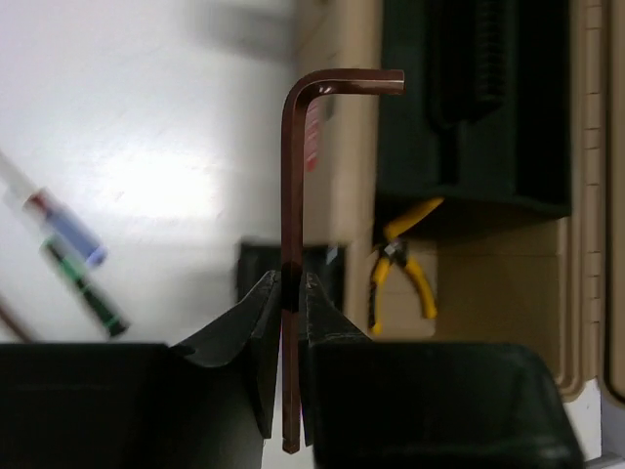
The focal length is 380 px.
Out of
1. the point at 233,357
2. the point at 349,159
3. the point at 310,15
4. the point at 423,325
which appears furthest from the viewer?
the point at 423,325

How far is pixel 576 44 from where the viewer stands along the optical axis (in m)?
0.33

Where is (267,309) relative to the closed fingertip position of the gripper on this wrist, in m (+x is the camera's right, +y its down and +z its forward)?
(-0.005, 0.002, -0.046)

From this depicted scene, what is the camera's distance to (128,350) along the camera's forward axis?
34 millimetres

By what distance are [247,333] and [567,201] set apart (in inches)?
13.26

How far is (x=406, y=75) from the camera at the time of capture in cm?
31.4

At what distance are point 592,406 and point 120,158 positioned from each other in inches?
30.07

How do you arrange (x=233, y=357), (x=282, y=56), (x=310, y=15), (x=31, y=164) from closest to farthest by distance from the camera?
(x=233, y=357)
(x=31, y=164)
(x=310, y=15)
(x=282, y=56)

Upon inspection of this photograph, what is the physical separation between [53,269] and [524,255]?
0.42 m

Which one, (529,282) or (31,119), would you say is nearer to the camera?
(31,119)

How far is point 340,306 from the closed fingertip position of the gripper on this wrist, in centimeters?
9.6

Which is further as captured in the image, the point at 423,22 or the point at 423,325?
the point at 423,325

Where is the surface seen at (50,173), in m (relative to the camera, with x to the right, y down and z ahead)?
(-0.216, -0.055, 0.321)

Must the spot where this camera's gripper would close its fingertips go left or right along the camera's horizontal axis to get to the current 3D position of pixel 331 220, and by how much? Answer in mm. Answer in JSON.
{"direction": "right", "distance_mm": 21}

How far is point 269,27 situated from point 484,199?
28.5 cm

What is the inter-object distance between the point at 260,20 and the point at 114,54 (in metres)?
0.15

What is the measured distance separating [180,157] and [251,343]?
31.8 cm

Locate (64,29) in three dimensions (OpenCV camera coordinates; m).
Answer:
(-0.208, -0.181, 0.329)

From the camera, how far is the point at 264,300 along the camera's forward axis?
11.1cm

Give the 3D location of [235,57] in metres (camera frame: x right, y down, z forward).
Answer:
(-0.070, -0.184, 0.387)

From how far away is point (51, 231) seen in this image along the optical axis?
0.32m

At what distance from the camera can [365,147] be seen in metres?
0.24

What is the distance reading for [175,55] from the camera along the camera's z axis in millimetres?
364

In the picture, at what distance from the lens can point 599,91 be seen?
331 mm

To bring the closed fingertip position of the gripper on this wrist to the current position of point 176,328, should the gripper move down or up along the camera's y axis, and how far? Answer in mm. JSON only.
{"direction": "down", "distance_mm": 68}

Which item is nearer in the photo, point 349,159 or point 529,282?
point 349,159

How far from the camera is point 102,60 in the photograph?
33.9cm
